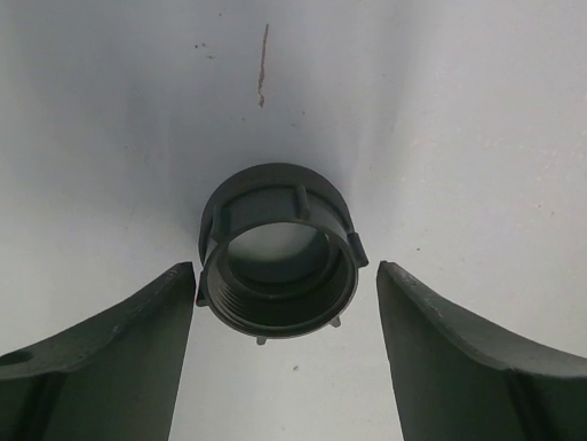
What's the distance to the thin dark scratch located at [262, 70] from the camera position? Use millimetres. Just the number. 140
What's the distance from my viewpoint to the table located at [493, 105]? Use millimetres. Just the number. 152
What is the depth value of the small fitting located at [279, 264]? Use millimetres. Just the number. 171
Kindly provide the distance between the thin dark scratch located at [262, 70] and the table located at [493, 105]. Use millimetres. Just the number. 80
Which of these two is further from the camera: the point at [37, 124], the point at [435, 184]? point at [435, 184]
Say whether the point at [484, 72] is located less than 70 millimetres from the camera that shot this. no
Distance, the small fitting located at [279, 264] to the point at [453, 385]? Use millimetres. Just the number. 97
